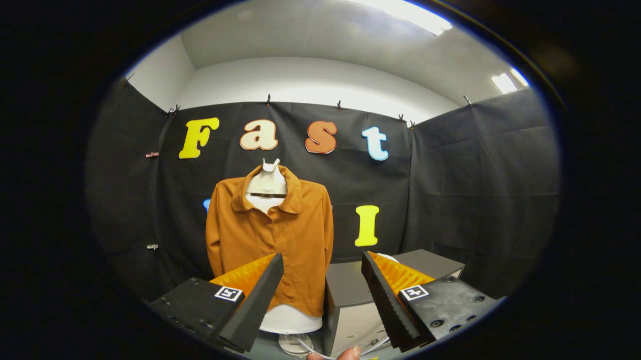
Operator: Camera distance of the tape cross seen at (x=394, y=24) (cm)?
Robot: not visible
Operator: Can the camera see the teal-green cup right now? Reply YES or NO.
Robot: NO
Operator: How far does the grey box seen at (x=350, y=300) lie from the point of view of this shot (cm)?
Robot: 34.2
